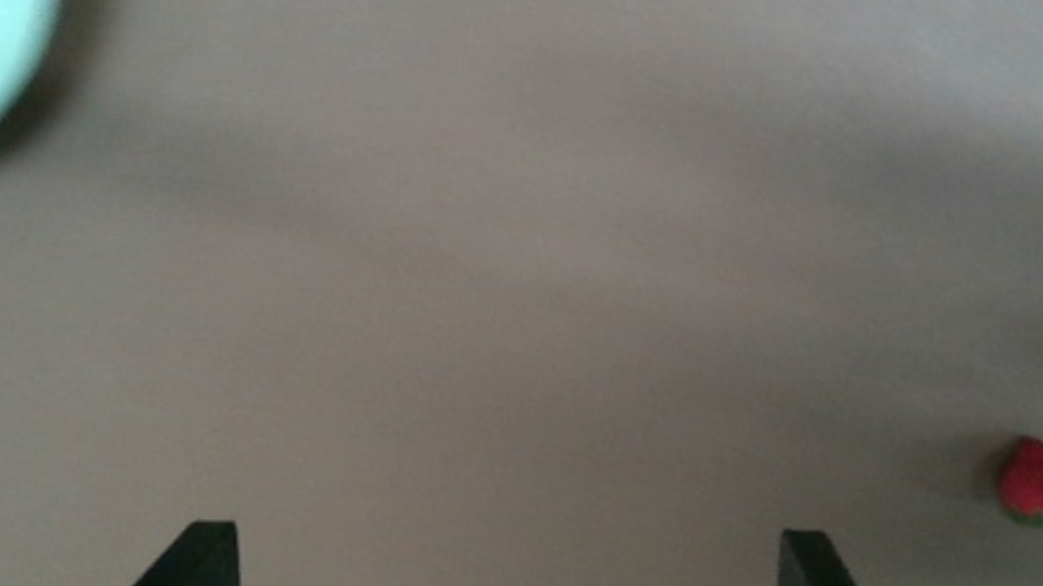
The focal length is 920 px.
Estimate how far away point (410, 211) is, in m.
0.35
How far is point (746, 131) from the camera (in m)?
0.35
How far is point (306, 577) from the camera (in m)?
0.40
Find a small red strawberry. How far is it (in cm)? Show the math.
Location: (1037, 487)
Edge pixels: (1037, 438), (1037, 525)
Apparent size = 525 - 438 = 87 px
Actual size ≈ 3.8 cm
Depth = focal length × actual size / apparent size = 920 × 3.8 / 87 = 40.2 cm
